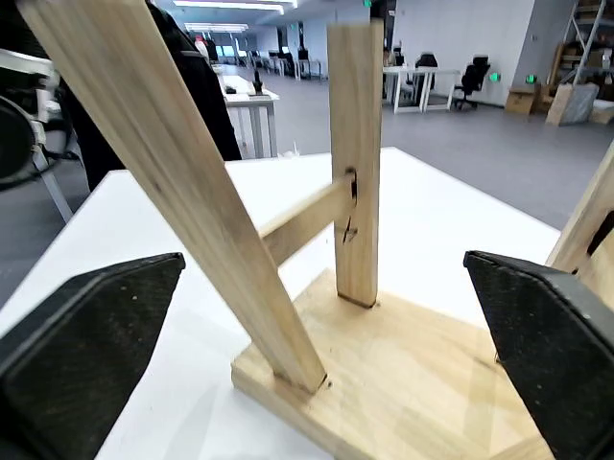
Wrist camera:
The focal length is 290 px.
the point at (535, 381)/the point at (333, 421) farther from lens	The point at (333, 421).
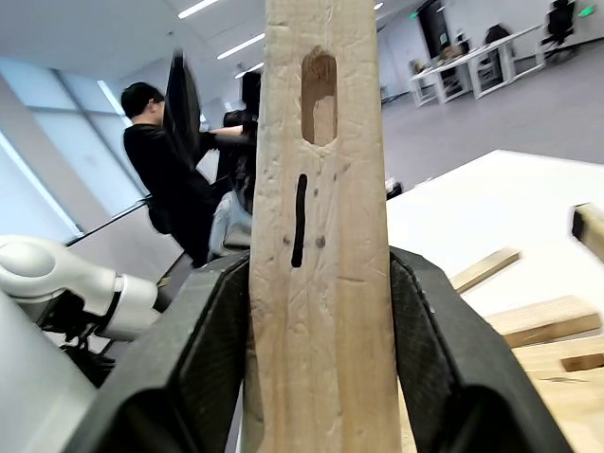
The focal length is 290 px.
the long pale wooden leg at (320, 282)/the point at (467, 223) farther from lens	The point at (467, 223).
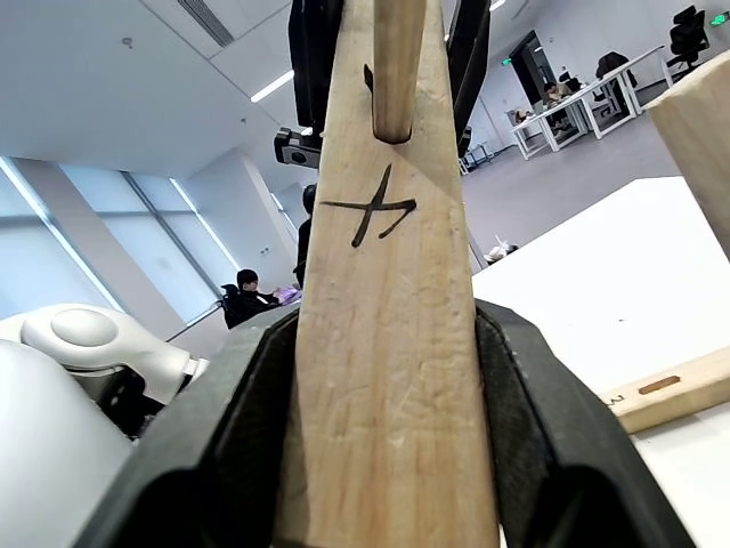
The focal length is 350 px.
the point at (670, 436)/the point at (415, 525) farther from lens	The point at (670, 436).
